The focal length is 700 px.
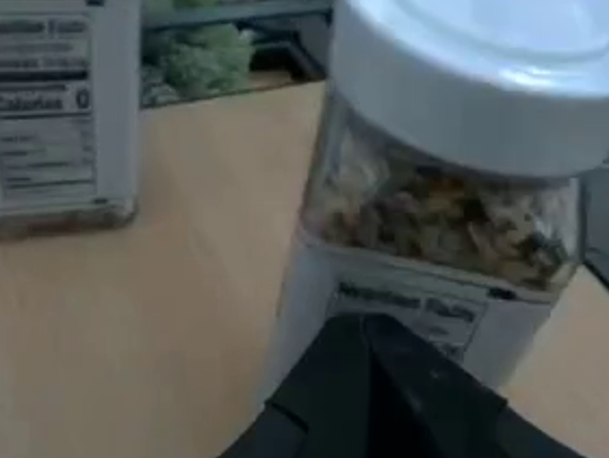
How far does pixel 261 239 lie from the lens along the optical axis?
206 millimetres

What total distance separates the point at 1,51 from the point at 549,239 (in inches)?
4.69

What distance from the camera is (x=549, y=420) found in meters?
0.18

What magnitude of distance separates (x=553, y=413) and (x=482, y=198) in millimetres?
102

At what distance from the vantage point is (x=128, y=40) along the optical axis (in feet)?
0.53

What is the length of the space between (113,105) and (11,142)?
0.085 ft

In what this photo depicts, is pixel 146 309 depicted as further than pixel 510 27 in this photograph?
Yes

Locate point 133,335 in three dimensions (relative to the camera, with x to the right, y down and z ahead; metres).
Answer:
(-0.043, 0.026, 0.176)

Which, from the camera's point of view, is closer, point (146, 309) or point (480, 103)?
point (480, 103)

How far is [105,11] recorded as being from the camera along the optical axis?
0.15m

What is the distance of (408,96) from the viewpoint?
9.1 centimetres

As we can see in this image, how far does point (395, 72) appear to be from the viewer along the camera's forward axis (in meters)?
0.09

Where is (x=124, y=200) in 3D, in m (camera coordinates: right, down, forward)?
(-0.049, -0.008, 0.192)

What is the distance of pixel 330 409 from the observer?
73 mm

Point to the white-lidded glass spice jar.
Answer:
(458,157)

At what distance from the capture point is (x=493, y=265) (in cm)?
10.5

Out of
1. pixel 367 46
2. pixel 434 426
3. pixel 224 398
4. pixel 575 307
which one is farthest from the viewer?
pixel 575 307

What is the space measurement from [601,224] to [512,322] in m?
1.76

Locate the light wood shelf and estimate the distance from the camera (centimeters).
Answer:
(96, 341), 17.2 centimeters
